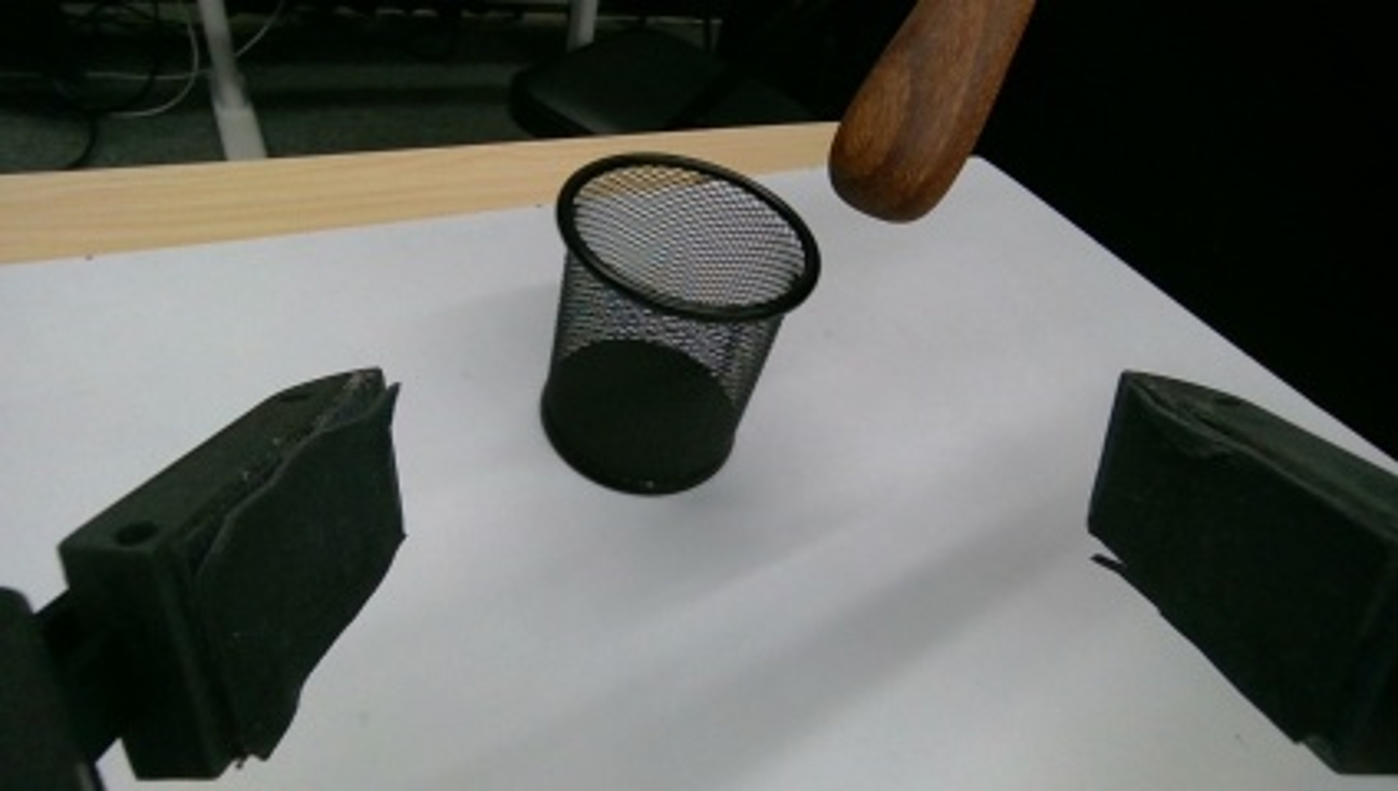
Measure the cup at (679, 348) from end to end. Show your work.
True size ≈ 12.7 cm
Endpoints: (667, 492), (695, 160)
Size in pixels = √((695 − 667)² + (492 − 160)²) = 333 px
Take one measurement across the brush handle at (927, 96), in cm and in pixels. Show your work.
True size ≈ 2.8 cm
Endpoints: (874, 70), (983, 125)
Size in pixels = √((983 − 874)² + (125 − 70)²) = 122 px
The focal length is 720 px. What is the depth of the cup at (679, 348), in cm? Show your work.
Depth = focal length × true size / size in pixels = 720 × 12.7 / 333 = 27.5 cm
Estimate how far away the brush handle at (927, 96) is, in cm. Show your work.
Depth = focal length × true size / size in pixels = 720 × 2.8 / 122 = 16.5 cm
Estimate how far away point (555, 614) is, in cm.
23.9
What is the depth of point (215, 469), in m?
0.066
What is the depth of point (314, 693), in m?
0.205
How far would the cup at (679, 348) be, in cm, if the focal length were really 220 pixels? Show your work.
Depth = focal length × true size / size in pixels = 220 × 12.7 / 333 = 8.4 cm
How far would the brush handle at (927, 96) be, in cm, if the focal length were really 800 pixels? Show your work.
Depth = focal length × true size / size in pixels = 800 × 2.8 / 122 = 18.4 cm
